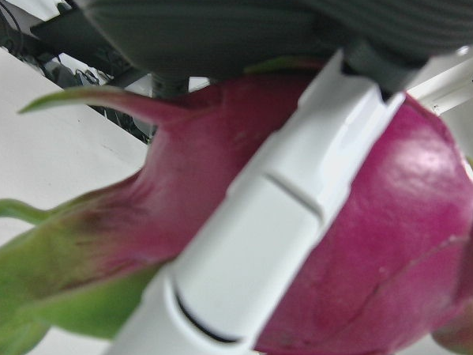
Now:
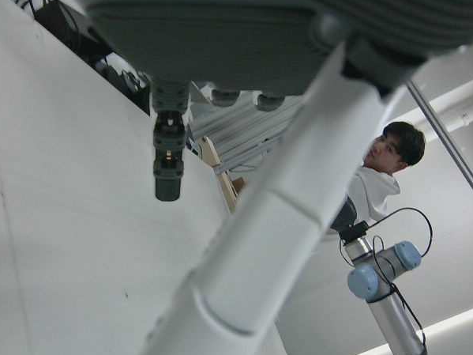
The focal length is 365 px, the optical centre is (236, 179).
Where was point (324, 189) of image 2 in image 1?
moved
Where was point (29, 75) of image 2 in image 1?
out of view
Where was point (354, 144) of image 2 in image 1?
moved
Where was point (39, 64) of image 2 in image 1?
out of view
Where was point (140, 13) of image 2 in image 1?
on the gripper
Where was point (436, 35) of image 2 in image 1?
on the gripper
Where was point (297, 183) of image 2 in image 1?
moved
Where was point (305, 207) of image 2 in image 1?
moved
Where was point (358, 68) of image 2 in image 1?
on the gripper
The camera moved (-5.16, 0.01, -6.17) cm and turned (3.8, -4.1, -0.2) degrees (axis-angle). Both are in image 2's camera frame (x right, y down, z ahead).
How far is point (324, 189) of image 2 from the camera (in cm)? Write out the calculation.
Same point in image 1: it moved, so can't triangulate
Depth ~ 7.2 cm
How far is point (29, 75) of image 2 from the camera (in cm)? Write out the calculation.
Same point in image 1: out of view, so can't triangulate
Depth ~ 55.7 cm
